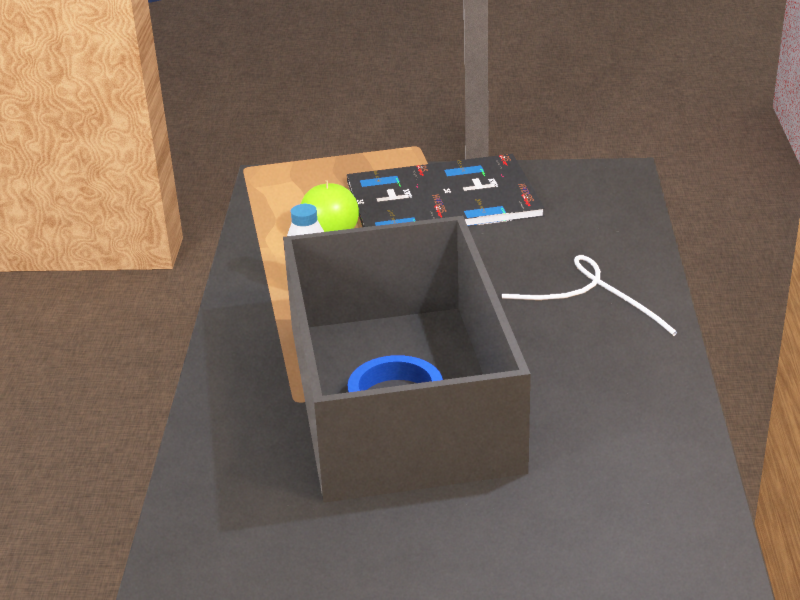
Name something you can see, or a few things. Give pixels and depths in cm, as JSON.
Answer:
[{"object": "book", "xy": [446, 192], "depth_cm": 173.4}]

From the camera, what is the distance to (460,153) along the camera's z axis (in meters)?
3.501

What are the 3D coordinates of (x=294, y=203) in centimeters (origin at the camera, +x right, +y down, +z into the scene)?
(-13.9, -12.7, 174.9)

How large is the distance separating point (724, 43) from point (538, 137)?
0.858 meters

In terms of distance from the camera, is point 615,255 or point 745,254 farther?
point 745,254

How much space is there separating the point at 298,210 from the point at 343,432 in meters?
0.383

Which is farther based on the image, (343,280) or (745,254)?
(745,254)

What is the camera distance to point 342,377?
1419mm

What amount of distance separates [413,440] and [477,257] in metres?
0.243

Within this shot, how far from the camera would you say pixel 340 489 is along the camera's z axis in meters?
1.254

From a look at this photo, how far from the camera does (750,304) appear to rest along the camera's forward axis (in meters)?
2.859

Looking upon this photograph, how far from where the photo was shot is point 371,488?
1.260 metres

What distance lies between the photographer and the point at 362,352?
4.778 ft

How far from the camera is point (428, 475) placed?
1263 mm

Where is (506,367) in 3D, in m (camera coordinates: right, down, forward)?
(0.103, 0.065, 1.283)

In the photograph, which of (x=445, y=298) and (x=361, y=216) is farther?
(x=361, y=216)

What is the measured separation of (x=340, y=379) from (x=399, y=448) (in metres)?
0.196

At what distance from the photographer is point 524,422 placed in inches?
49.11
